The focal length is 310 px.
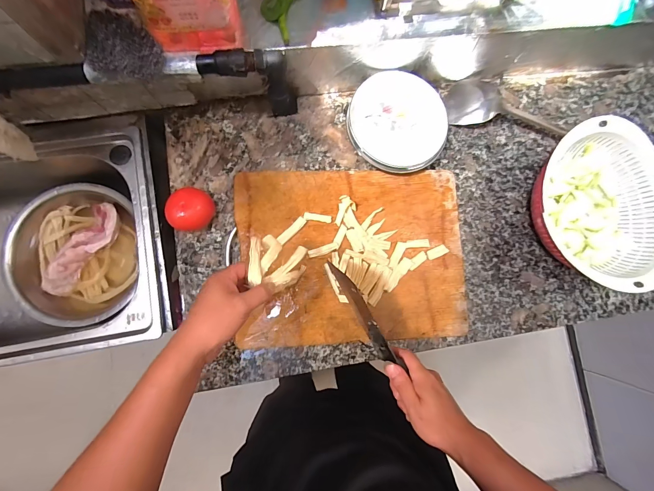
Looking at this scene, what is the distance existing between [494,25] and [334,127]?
0.294 meters

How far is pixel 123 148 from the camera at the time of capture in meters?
0.551

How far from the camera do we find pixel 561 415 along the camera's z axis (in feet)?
4.246

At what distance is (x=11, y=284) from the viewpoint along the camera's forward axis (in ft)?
1.983

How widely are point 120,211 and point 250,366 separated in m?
0.435

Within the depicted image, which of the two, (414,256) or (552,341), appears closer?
(414,256)

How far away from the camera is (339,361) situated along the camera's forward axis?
1.745 ft

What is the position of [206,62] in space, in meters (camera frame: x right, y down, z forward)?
(-0.168, -0.255, 0.434)

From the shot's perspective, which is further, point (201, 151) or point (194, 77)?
point (201, 151)

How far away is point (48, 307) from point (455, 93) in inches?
35.87

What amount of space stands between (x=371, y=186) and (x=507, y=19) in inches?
13.05

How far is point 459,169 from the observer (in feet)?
1.938

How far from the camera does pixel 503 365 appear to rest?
144.5cm

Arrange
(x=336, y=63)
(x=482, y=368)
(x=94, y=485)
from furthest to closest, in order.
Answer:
1. (x=482, y=368)
2. (x=336, y=63)
3. (x=94, y=485)

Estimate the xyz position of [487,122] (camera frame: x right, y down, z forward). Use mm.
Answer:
(311, -238, 602)

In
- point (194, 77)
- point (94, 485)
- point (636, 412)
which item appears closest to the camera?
point (94, 485)

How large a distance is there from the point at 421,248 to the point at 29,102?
26.13 inches

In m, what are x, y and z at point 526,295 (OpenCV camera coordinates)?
(0.369, 0.092, 0.575)

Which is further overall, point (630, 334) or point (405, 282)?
point (630, 334)

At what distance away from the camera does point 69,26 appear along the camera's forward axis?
38.7cm

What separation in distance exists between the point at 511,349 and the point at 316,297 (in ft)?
4.310

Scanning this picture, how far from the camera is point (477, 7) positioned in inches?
19.43

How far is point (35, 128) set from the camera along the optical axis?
1.738ft
